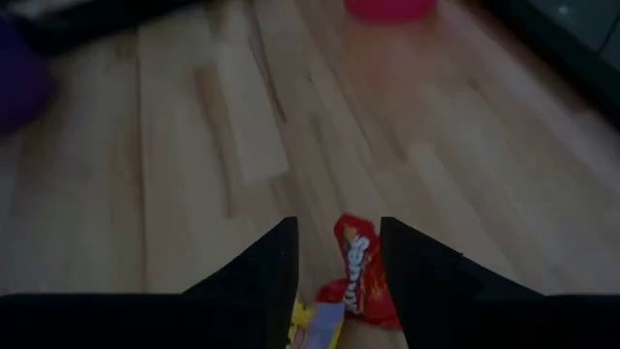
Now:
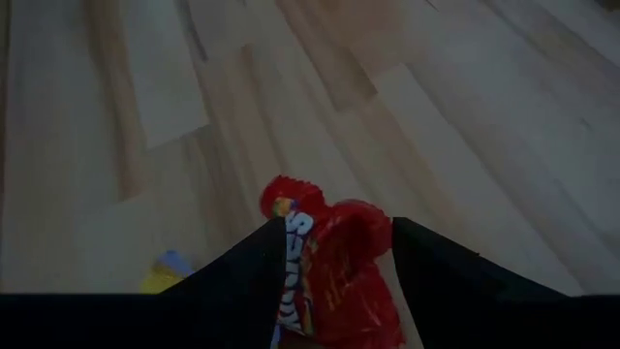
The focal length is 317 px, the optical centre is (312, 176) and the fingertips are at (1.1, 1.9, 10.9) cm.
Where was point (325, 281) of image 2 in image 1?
[371, 280]
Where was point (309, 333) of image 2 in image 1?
[362, 311]
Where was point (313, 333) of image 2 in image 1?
[363, 312]
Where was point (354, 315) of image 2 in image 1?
[386, 304]
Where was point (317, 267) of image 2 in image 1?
[368, 271]
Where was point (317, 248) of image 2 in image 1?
[371, 259]
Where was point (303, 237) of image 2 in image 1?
[363, 251]
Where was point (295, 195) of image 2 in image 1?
[358, 225]
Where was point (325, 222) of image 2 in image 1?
[375, 244]
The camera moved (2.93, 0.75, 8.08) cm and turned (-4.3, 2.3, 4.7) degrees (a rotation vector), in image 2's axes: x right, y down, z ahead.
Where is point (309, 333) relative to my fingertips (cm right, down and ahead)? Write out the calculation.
Same point in image 1: (362, 311)
Lens distortion: small
Corrected for the turn = (362, 311) rotated by (4.3, -2.3, -4.7) degrees = (357, 279)
Parallax in y = 279 − 333 = -54 px
Pixels from centre = 279 − 176 = 103 px
Depth = (focal length × move down − pixels from centre × move ahead) ÷ parallax = (317 × 0.75 − 103 × 8.08) ÷ (-54) = (237.75 − 832.24) ÷ (-54) = -594.49 ÷ (-54) = 11.0 cm
Right of the camera = (x − centre x) × depth ÷ focal length = (309 − 312) × 11.0 ÷ 317 = -0.1 cm
Down from the camera = (y − centre y) × depth ÷ focal length = (333 − 176) × 11.0 ÷ 317 = 5.4 cm
Offset = (right, down, depth) − fingertips = (-0.1, 5.4, 11.0) − (1.1, 1.9, 10.9) = (-1.2, 3.5, 0.1) cm
Between the fingers? no
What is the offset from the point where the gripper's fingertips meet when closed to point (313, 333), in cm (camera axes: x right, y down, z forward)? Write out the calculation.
Same point in image 1: (363, 312)
Lens distortion: small
Corrected for the turn = (363, 312) rotated by (4.3, -2.3, -4.7) degrees = (358, 280)
Parallax in y = 280 − 333 = -53 px
Pixels from centre = 280 − 176 = 104 px
Depth = (focal length × move down − pixels from centre × move ahead) ÷ parallax = (317 × 0.75 − 104 × 8.08) ÷ (-53) = (237.75 − 840.32) ÷ (-53) = -602.57 ÷ (-53) = 11.4 cm
Right of the camera = (x − centre x) × depth ÷ focal length = (313 − 312) × 11.4 ÷ 317 = 0.0 cm
Down from the camera = (y − centre y) × depth ÷ focal length = (333 − 176) × 11.4 ÷ 317 = 5.6 cm
Offset = (right, down, depth) − fingertips = (0.0, 5.6, 11.4) − (1.1, 1.9, 10.9) = (-1.1, 3.7, 0.5) cm
Between the fingers? no
